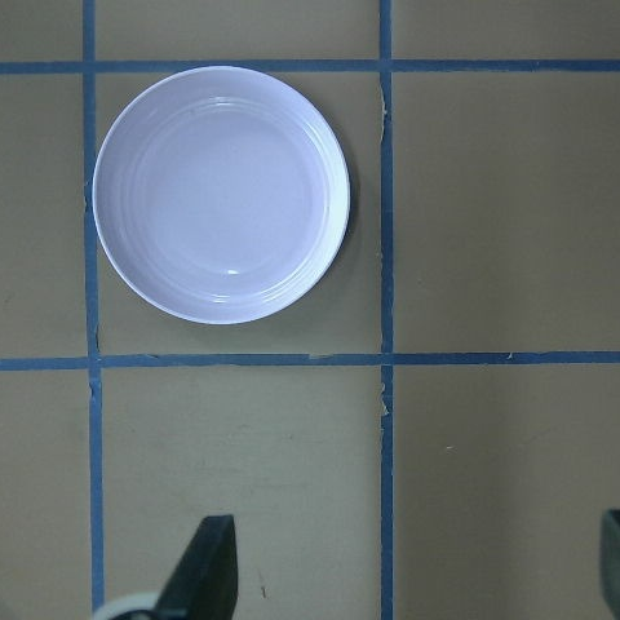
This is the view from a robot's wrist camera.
Prompt: Could you tell me the width of the plate at (222, 187)?
Response: 20.2 cm

Prompt: Please report the distance between the lens and the plate at (222, 187).
Response: 49.3 cm

